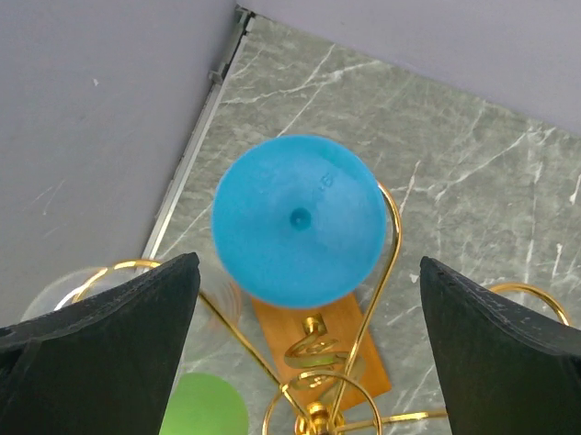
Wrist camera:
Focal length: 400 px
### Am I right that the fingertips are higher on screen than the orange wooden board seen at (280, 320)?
Yes.

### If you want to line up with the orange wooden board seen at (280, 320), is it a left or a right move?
The answer is left.

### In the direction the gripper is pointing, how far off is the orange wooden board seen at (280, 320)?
12.6 cm or so.

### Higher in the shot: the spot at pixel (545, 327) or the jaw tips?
In the shot, the jaw tips appear higher than the spot at pixel (545, 327).

